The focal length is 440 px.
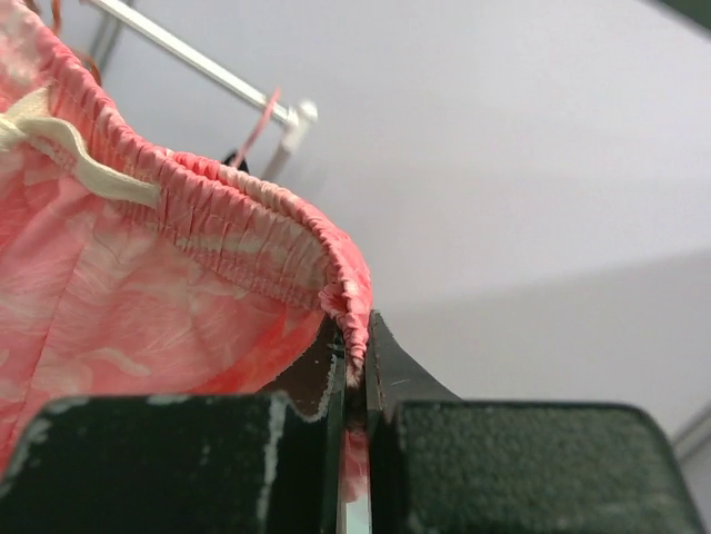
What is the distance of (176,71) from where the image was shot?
2.630ft

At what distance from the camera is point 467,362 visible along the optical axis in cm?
72.0

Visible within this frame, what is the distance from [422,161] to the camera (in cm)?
69.3

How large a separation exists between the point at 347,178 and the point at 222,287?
601mm

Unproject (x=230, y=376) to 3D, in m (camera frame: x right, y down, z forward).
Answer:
(-0.051, 0.042, 0.169)

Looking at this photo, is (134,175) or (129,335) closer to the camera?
(134,175)

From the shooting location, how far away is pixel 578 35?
60.1cm

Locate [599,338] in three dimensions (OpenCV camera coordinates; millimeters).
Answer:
(364, 105, 656)

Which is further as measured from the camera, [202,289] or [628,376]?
[628,376]

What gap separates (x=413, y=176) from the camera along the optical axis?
701 millimetres

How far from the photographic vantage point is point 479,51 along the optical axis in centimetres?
64.3

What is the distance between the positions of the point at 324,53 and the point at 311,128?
4.79 inches

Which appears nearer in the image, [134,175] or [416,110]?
[134,175]

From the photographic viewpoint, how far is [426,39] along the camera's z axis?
0.664 metres

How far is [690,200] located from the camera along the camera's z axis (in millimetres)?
592

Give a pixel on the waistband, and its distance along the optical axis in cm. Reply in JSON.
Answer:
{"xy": [353, 306], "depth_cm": 11.7}

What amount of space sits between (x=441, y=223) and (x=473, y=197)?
6.4 centimetres

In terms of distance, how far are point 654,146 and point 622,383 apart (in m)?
0.349
